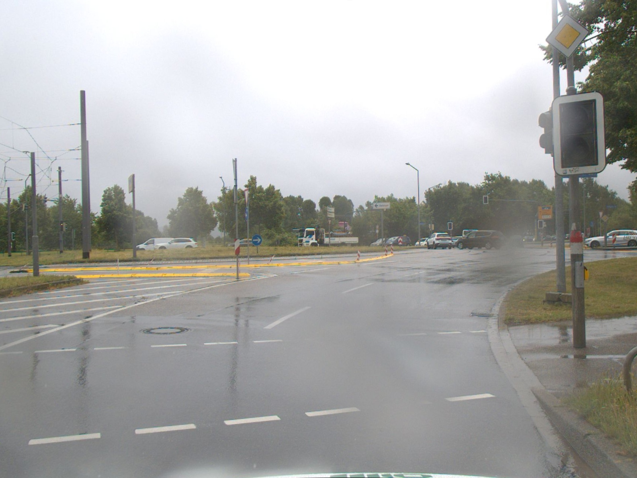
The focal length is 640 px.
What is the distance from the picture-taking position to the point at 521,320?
35.5ft

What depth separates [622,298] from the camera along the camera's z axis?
13338 millimetres

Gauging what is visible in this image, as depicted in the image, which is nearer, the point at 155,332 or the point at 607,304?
the point at 155,332

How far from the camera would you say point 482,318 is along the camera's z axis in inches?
463

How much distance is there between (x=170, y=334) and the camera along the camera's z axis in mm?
9815

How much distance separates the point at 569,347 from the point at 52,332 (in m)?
7.55

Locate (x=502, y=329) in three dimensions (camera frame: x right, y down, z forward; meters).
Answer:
(2.96, 1.39, 10.21)

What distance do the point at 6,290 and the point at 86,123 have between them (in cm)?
2126

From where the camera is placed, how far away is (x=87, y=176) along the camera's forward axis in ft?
115

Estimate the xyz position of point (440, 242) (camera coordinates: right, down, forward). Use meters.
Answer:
(12.01, 0.35, 62.74)

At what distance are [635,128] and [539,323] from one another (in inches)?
286

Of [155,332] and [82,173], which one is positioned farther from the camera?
[82,173]

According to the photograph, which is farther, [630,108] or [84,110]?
[84,110]

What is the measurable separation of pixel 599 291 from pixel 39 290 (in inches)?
544

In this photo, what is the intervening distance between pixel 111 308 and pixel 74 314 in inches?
36.6

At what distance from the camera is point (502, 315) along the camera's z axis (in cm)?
1146

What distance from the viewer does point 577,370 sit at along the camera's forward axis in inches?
273

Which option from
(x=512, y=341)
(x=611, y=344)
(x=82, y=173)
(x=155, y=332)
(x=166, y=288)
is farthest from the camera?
(x=82, y=173)

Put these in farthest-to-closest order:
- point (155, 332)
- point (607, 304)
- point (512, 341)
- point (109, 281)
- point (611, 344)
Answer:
1. point (109, 281)
2. point (607, 304)
3. point (155, 332)
4. point (512, 341)
5. point (611, 344)

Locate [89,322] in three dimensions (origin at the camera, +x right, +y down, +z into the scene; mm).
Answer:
(-3897, 1346, 11148)

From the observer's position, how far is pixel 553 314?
10970 millimetres

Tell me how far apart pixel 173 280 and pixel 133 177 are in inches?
531

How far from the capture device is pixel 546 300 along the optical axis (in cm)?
1269
